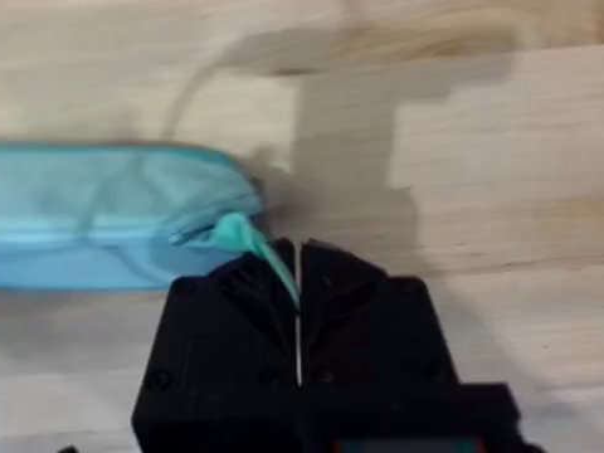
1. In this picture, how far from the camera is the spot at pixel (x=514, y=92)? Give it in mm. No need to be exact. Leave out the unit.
277
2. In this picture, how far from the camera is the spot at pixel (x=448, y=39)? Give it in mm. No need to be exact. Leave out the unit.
270
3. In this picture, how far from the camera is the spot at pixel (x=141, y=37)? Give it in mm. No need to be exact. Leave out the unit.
266
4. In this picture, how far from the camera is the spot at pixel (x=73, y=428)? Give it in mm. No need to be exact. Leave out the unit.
325
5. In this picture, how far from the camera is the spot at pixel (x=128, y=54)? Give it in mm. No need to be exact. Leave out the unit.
268
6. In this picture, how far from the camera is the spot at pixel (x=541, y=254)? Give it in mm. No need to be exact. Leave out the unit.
302
